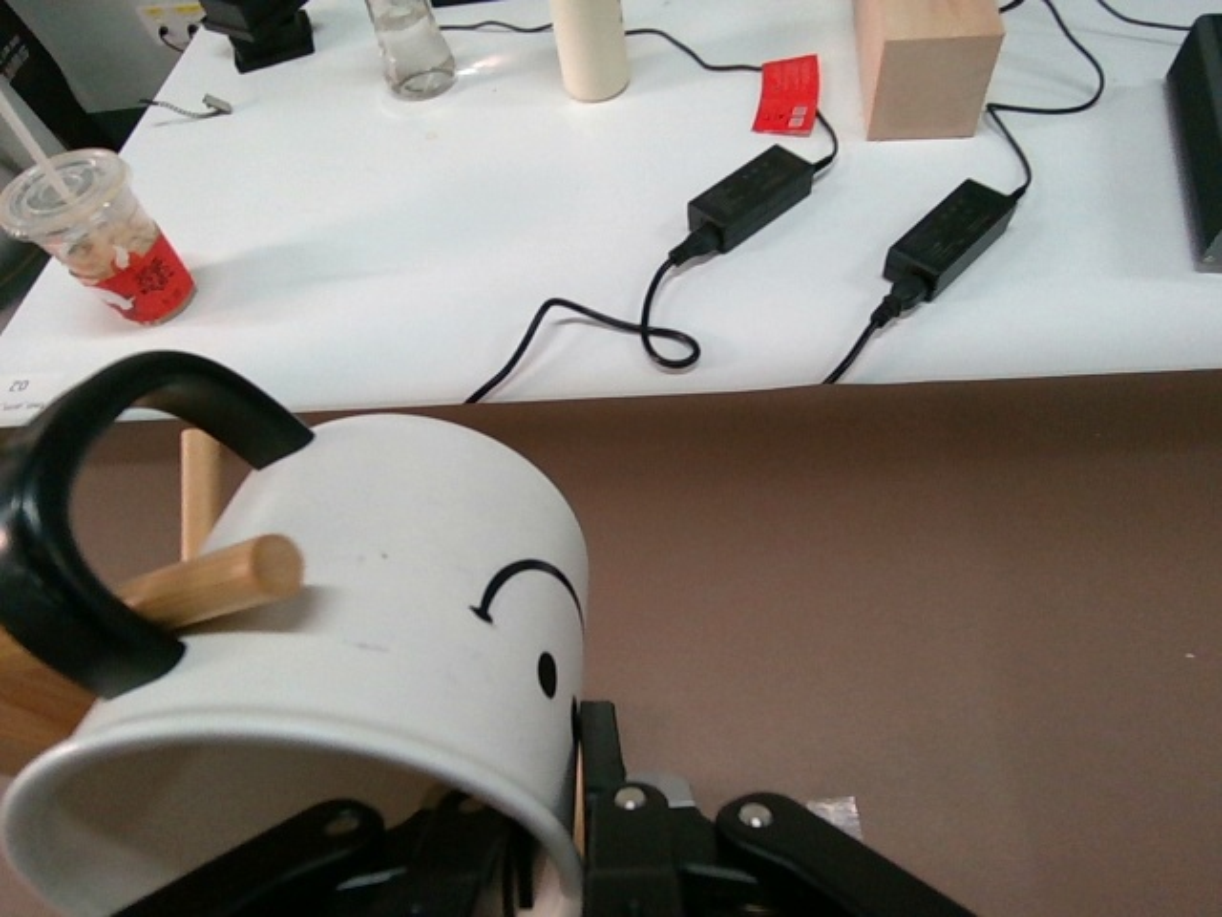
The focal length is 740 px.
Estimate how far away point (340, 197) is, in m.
0.71
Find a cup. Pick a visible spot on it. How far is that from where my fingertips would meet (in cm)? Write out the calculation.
Where the fingertips would meet: pixel (570, 746), depth ≈ 16.4 cm
Cup: pixel (417, 62), depth ≈ 77.0 cm
Ahead = object depth − fingertip depth = 77.0 − 16.4 = 60.6 cm
Right of the fingertips ≈ -19.9 cm
Down from the fingertips ≈ -48.7 cm
Total distance = √(ahead² + right² + down²) = √(60.6² + (-19.9)² + (-48.7)²) = 80.2 cm
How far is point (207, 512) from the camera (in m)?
0.22
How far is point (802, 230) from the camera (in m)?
0.61
